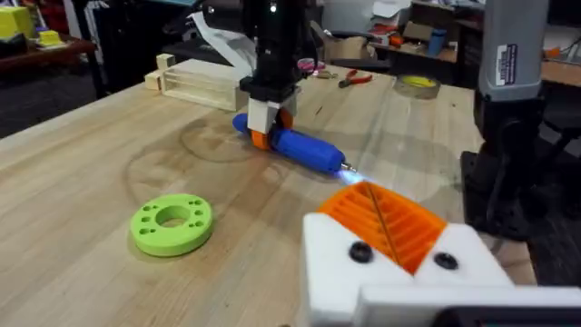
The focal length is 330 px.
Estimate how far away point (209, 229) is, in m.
0.372
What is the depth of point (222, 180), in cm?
47.3
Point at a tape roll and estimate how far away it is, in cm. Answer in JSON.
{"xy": [416, 86], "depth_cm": 78.9}
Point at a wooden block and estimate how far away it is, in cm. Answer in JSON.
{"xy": [164, 59], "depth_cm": 75.7}
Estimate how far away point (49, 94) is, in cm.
282.9
